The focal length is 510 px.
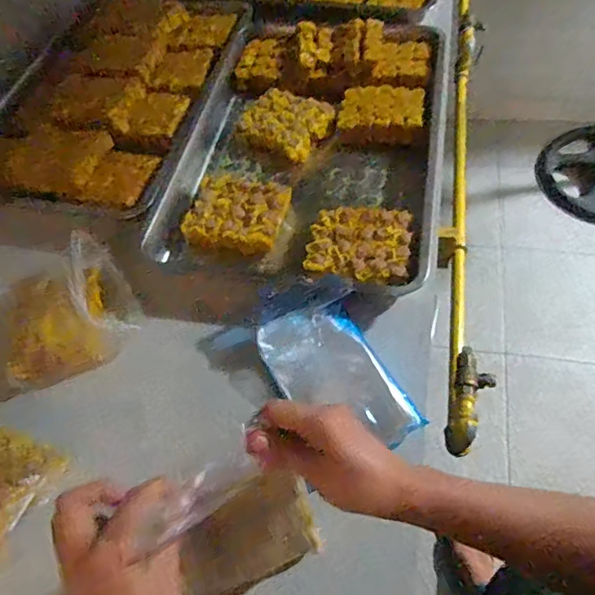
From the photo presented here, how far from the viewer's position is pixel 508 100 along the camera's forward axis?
2067 mm

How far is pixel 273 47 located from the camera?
95.8 centimetres

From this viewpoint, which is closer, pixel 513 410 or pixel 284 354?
pixel 284 354

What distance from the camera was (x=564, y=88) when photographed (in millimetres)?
1851

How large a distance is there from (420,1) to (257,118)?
0.435 m

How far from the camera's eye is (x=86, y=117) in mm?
863

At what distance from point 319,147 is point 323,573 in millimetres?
614

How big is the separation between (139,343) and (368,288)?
0.989 ft

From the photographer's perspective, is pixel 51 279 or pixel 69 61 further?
pixel 69 61

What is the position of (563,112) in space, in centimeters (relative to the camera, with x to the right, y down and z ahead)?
(97.2, -67.7, 187.2)

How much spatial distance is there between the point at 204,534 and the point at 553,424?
1423mm

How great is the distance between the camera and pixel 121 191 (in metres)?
0.785

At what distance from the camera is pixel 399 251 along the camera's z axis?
66.8 cm

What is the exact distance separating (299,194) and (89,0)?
0.658 meters

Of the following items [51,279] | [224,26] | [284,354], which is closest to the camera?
[284,354]

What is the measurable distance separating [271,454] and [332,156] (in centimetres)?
56.2

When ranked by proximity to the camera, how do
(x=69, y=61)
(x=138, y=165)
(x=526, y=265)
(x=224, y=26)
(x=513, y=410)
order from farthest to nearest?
1. (x=526, y=265)
2. (x=513, y=410)
3. (x=224, y=26)
4. (x=69, y=61)
5. (x=138, y=165)

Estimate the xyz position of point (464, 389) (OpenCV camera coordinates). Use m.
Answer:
(0.221, 0.121, 0.677)

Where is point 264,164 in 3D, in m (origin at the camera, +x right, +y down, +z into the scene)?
(-0.054, -0.217, 0.836)

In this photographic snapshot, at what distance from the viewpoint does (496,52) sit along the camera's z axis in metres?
1.961

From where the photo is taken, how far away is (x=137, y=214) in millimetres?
756

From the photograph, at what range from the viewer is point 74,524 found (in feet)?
1.158

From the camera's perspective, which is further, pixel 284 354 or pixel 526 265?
pixel 526 265
